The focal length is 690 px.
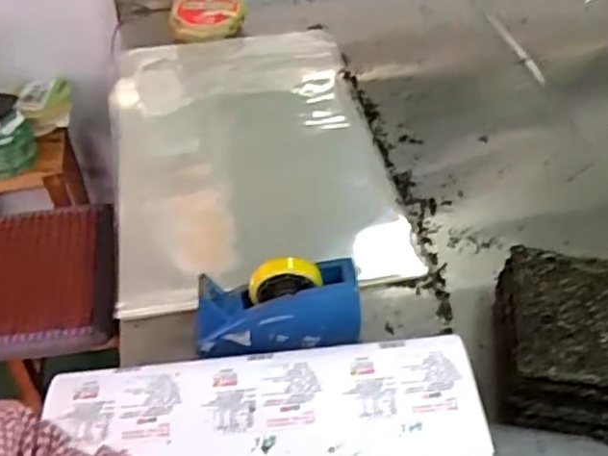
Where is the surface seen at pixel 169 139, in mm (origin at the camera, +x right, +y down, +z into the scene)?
(-260, -171, 1334)

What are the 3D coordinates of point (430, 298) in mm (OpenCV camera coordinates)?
(175, 98, 956)

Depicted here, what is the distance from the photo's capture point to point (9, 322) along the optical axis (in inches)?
47.57

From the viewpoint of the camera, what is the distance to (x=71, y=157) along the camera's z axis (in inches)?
70.27

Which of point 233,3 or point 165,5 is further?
point 165,5

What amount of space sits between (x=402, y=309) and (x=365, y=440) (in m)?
0.251

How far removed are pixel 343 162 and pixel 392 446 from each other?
60.3 centimetres

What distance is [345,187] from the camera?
3.947 ft

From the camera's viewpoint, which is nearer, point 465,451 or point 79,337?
point 465,451

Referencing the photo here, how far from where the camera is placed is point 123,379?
0.796m

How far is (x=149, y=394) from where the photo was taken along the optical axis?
30.45 inches

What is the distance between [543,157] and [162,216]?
73.1 centimetres

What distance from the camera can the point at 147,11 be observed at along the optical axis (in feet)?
5.064

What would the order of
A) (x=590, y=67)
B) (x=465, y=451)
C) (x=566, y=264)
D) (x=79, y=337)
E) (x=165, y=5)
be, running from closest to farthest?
(x=465, y=451) < (x=566, y=264) < (x=79, y=337) < (x=165, y=5) < (x=590, y=67)

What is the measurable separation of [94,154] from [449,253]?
1033 millimetres

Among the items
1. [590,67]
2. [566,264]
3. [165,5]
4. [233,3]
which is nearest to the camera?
[566,264]

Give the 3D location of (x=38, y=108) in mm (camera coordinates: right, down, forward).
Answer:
(-598, -270, 1550)

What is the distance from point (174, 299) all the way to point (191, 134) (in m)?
0.474

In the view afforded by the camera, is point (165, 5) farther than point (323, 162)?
Yes

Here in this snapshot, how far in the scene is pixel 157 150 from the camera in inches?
53.29

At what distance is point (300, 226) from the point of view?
1244mm

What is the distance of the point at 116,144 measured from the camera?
4.719 feet

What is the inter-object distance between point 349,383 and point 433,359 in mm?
104
